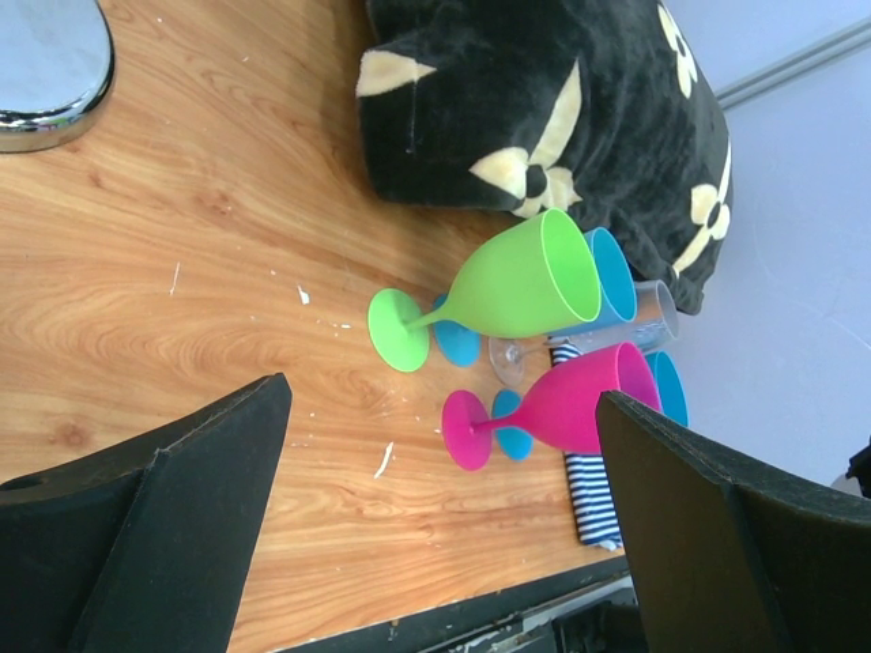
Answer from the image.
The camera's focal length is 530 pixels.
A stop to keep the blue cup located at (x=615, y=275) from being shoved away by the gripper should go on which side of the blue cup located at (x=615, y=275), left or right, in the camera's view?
right
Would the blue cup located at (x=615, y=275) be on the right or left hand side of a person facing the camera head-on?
left
